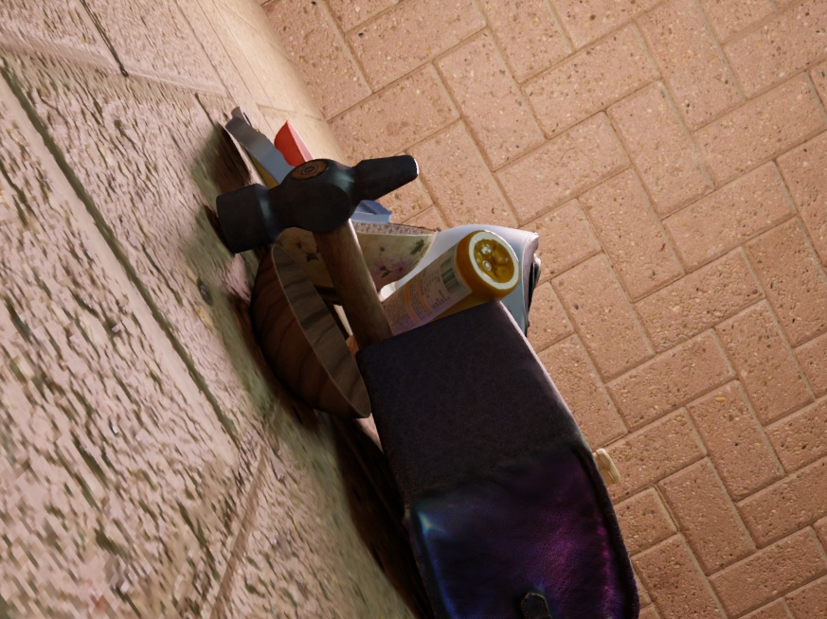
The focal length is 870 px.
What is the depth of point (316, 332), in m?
0.512
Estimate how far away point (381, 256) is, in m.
0.652
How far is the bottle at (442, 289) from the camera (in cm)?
69.4
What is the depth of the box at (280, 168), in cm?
72.4
